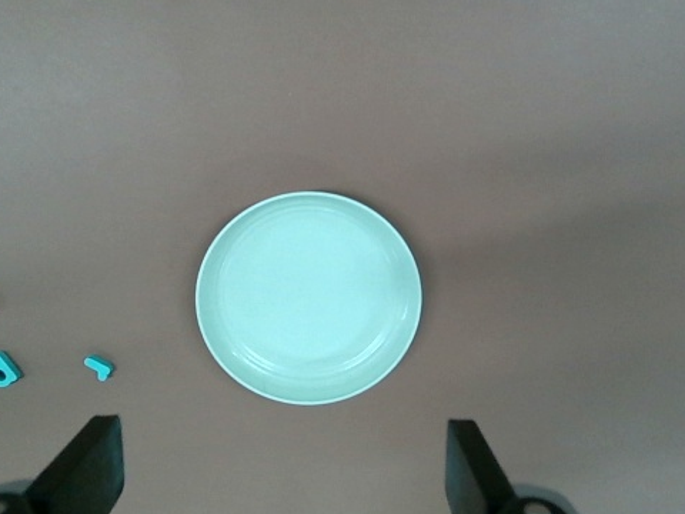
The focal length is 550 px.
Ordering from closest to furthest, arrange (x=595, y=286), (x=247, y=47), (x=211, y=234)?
(x=247, y=47) → (x=211, y=234) → (x=595, y=286)

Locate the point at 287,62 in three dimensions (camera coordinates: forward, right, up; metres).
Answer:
(0.452, -0.046, 0.163)

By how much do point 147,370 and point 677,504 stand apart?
56.1 cm

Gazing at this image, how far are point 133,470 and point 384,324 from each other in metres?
0.293

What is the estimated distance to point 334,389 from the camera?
0.522 metres

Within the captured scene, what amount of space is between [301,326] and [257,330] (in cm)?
4.1

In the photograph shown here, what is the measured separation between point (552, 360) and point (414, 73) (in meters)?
0.302

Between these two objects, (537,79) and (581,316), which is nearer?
(537,79)

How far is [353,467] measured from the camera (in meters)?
0.566

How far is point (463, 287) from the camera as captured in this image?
0.517m

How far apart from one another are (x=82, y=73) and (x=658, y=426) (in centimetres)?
63.7

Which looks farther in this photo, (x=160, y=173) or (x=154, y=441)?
(x=154, y=441)

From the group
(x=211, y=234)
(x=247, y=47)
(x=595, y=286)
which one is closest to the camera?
(x=247, y=47)

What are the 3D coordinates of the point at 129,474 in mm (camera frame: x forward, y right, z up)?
(556, -215, -218)

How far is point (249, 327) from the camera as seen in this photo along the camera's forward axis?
0.512 meters

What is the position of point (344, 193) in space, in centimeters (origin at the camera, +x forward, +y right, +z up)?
(48.6, 0.2, 5.6)

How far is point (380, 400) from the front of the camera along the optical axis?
21.48 inches

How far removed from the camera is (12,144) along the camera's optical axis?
45.9 centimetres

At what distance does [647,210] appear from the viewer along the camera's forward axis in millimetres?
505

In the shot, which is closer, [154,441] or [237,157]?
[237,157]

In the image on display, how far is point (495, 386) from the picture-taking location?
1.796ft

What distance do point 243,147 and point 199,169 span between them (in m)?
0.043

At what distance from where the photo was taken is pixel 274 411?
1.783 ft
